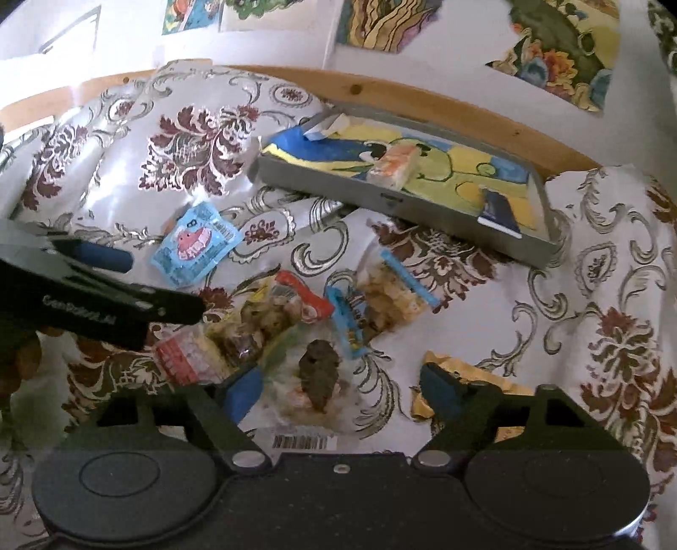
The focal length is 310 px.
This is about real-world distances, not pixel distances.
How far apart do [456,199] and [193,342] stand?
0.33 meters

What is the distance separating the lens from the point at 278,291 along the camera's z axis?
258mm

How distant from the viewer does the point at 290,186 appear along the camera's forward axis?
0.35 metres

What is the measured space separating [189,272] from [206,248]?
0.096 ft

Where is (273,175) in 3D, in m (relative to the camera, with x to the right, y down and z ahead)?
(-0.081, -0.136, 0.349)

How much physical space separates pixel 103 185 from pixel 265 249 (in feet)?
0.73

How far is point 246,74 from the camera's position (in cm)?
41.3

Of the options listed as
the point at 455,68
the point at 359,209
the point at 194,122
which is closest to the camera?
the point at 359,209

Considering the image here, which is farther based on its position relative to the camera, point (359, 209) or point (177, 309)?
point (359, 209)

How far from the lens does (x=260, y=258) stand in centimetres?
29.1

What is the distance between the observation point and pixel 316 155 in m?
0.41

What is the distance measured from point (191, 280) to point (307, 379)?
160mm

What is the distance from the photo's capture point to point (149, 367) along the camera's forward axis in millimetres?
204

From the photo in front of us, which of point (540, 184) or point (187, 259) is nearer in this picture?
point (187, 259)

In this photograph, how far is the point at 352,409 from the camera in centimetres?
20.5

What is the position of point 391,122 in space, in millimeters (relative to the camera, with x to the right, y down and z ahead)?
(83, -286, 476)

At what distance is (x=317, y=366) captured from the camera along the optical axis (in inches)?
7.80

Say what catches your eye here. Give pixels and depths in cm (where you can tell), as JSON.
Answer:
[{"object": "orange-and-white snack", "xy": [392, 167], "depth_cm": 33.7}, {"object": "clear pack", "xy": [317, 377]}, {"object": "dark blue packet", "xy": [499, 211], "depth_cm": 29.3}, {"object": "corn-snack bag", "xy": [394, 292], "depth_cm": 28.2}, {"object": "yellow wrapper", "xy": [485, 376]}, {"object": "grey tray", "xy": [381, 199], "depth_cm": 31.3}]
